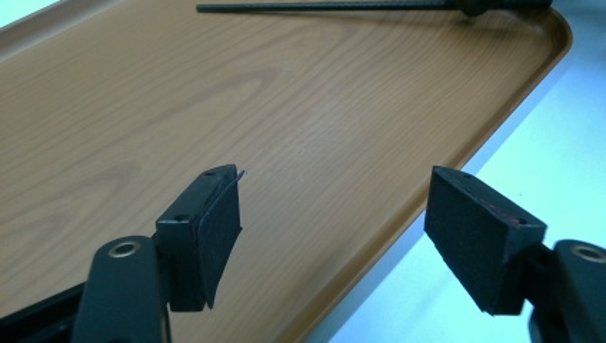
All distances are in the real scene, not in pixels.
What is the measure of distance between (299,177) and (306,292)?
57mm

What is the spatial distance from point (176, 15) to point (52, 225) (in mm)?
160

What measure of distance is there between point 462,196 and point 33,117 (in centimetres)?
23.0

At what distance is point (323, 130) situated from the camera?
0.584 ft

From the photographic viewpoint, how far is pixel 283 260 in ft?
0.479

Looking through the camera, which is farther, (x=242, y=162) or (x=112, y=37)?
(x=112, y=37)

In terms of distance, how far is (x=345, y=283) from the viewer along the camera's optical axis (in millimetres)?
139

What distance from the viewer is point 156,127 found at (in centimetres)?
17.9

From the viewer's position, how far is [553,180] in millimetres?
165

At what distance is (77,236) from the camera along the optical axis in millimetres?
151

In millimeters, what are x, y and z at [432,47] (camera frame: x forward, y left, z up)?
(207, -87, 83)

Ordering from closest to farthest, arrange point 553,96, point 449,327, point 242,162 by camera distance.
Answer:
point 449,327 → point 242,162 → point 553,96

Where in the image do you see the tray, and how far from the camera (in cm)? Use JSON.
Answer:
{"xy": [215, 92], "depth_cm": 19.1}

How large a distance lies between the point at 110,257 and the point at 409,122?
162 millimetres

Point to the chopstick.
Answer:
(322, 6)

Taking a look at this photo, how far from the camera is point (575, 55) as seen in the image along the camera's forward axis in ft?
0.676

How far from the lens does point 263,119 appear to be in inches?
7.16

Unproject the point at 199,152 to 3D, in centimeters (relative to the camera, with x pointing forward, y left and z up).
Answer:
(17.2, 5.8, 1.1)

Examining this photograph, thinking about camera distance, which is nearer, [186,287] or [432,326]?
[186,287]
